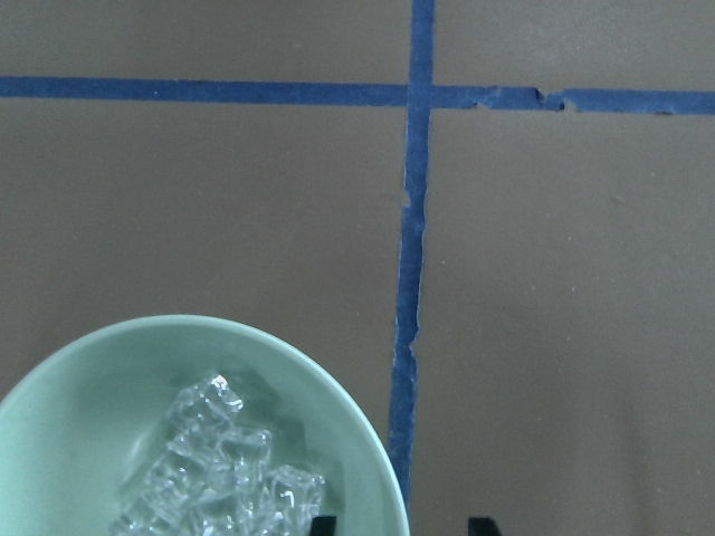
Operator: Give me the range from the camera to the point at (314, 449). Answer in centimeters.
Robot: 19.1 cm
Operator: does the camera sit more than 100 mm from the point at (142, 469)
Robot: yes
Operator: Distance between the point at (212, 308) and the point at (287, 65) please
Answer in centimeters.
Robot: 10.9 cm
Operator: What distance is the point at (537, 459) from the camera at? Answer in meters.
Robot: 0.195 m
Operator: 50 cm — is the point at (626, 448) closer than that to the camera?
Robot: yes
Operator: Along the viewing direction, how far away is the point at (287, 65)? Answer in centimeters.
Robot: 22.3 cm
